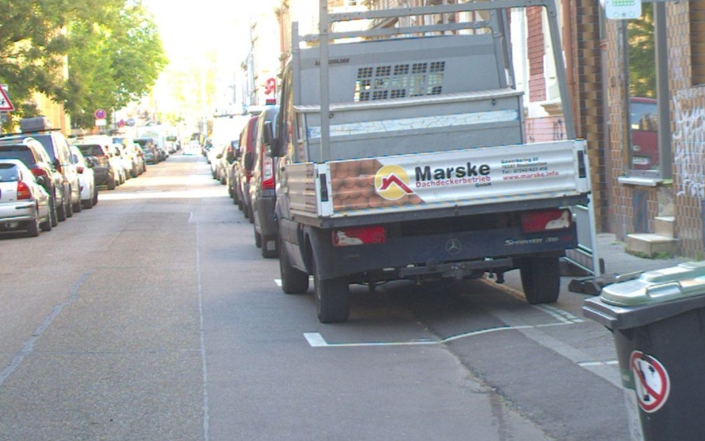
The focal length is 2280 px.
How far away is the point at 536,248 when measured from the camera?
17.5 meters

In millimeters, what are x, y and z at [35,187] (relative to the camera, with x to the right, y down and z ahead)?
(-5356, -555, 38772)

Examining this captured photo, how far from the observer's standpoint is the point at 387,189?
55.9ft

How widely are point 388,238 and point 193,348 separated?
1.92 meters

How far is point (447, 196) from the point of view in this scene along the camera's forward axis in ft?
56.1

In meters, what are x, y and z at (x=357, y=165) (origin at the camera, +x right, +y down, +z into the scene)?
(0.04, -0.40, 16.99)

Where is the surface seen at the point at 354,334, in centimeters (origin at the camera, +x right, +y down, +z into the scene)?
(2, 85, 1712)

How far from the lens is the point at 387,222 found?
56.7 ft

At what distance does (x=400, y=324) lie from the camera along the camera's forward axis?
17836 millimetres

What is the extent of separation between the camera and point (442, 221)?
19.9 metres

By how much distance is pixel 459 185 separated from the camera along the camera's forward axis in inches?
673

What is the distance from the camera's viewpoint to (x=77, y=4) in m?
77.3

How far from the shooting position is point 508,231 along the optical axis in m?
17.5
